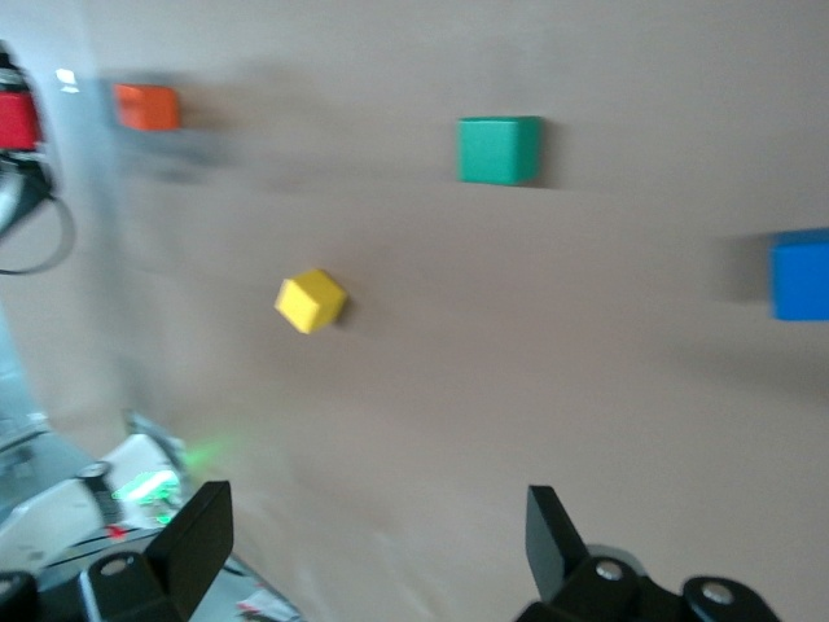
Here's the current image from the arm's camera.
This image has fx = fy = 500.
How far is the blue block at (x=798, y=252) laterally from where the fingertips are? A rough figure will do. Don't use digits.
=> right by two hundred forty-two millimetres
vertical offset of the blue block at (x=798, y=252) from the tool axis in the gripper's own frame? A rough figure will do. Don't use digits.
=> up by eighty millimetres
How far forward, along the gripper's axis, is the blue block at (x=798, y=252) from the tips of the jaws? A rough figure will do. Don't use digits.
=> one hundred forty-four millimetres
